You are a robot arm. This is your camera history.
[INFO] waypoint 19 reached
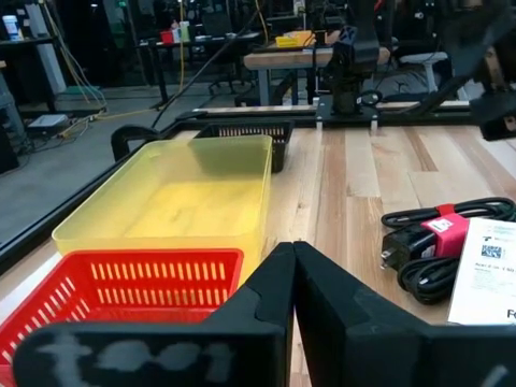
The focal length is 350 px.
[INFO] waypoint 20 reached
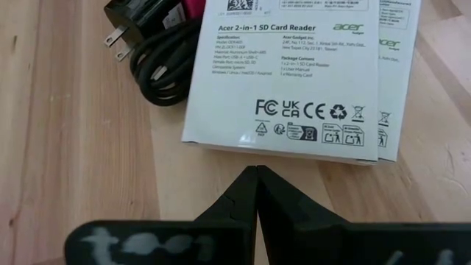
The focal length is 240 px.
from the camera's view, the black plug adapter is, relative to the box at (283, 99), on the left.
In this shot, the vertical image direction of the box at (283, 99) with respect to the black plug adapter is down.
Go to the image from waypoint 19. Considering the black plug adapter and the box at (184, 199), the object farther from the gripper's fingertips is the box.
